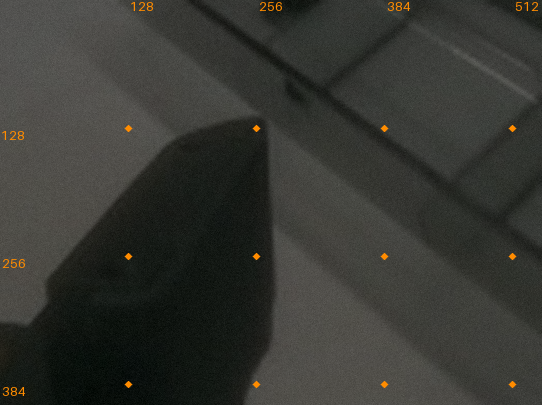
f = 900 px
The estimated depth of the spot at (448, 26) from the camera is 224 millimetres.
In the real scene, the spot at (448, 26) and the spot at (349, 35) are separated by 26 millimetres, point to point.
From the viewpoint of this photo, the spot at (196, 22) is 199 millimetres away.
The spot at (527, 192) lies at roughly 191 millimetres from the camera.
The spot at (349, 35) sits 232 millimetres from the camera.
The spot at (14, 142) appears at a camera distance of 248 millimetres.
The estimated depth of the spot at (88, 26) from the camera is 266 millimetres.
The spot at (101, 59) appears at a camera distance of 256 millimetres.
